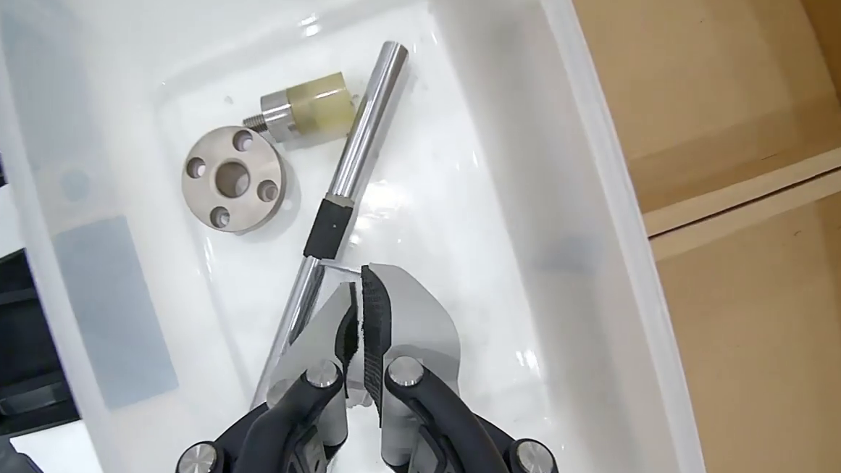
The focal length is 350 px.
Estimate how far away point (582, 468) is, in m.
0.197
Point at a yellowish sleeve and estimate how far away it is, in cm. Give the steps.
Position in the image: (308, 110)
Endpoints: (293, 118), (350, 100)
Size in the image = sqrt((350 - 293)^2 + (118 - 100)^2) = 60 px
Physical size: about 3.1 cm
Distance from the camera = focal length * physical size / size in the image = 350 * 3.1 / 60 = 18.1 cm
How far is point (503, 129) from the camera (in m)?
0.184
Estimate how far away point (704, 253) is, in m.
0.183
